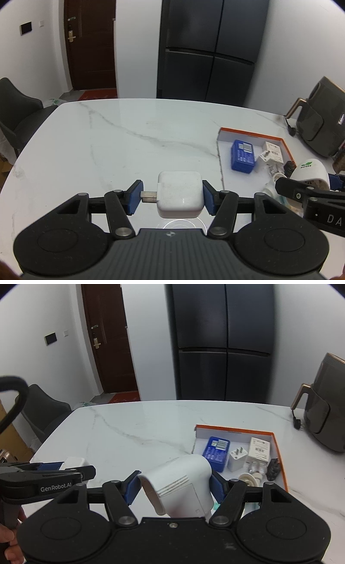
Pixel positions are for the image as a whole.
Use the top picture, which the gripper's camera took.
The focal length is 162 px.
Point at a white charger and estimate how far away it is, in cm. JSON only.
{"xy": [180, 195], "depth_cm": 12.7}
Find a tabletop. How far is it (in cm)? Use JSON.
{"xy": [107, 140], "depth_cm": 43.6}
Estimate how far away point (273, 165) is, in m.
0.394
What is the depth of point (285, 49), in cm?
80.9
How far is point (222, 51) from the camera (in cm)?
112.6
